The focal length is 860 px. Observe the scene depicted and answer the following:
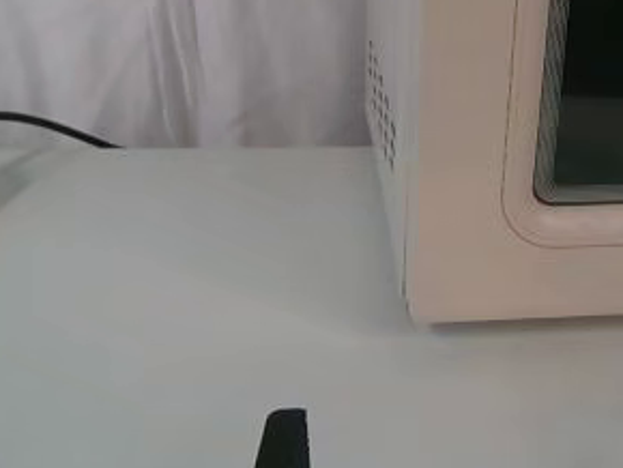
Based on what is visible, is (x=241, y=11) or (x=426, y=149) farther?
(x=241, y=11)

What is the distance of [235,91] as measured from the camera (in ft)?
2.259

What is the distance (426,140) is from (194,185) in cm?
25.9

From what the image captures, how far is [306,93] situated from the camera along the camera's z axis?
68.8cm

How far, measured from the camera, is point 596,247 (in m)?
0.376

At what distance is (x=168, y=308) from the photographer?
1.450 ft

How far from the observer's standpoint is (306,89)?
686mm

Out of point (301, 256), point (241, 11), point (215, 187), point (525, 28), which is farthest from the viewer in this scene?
point (241, 11)

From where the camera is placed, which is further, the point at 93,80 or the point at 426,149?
the point at 93,80

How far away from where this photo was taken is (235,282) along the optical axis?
463mm

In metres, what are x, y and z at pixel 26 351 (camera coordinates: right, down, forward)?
(-0.128, 0.052, 0.415)

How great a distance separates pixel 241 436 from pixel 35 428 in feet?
0.270

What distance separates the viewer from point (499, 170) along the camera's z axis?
1.173ft

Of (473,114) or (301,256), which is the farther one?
(301,256)

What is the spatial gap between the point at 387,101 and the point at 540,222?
130mm

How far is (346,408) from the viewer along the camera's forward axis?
0.364 metres

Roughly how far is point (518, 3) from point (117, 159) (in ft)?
1.228

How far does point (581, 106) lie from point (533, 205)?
0.048 meters

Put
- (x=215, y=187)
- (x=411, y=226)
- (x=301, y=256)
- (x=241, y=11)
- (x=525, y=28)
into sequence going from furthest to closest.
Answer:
(x=241, y=11) → (x=215, y=187) → (x=301, y=256) → (x=411, y=226) → (x=525, y=28)

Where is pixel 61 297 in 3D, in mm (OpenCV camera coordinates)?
(-125, 31, 455)

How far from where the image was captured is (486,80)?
13.27 inches

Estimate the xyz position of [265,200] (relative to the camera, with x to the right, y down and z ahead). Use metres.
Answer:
(-0.028, -0.022, 0.553)

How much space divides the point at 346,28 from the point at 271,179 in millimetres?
155
